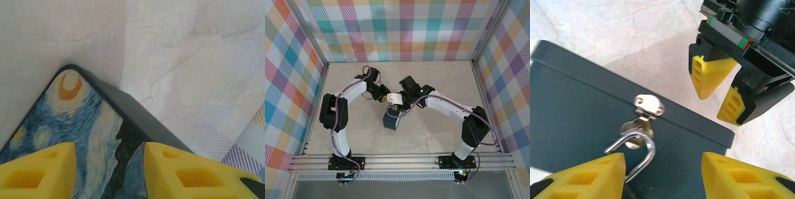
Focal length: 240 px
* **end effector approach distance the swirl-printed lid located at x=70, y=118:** 1.8 inches
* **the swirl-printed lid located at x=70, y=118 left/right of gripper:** left
